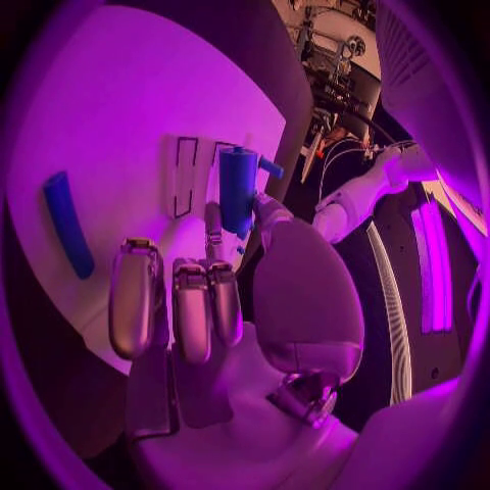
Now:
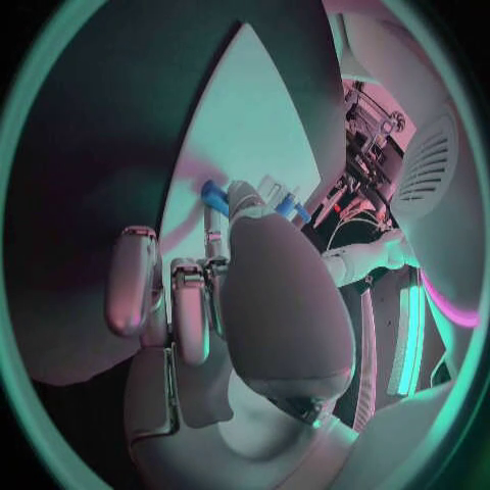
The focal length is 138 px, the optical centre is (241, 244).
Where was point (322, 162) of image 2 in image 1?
[276, 93]
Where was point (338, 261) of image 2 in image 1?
[337, 209]
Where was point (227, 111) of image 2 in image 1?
out of view
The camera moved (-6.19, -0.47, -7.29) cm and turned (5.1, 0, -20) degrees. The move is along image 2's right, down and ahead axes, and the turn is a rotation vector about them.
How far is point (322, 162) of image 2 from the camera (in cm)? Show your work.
In image 1: (276, 93)
Lens distortion: too large to triangulate
Depth ≈ 26.1 cm
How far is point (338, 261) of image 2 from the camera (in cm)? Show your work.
In image 1: (337, 209)
Lens distortion: too large to triangulate
Depth ≈ 40.4 cm
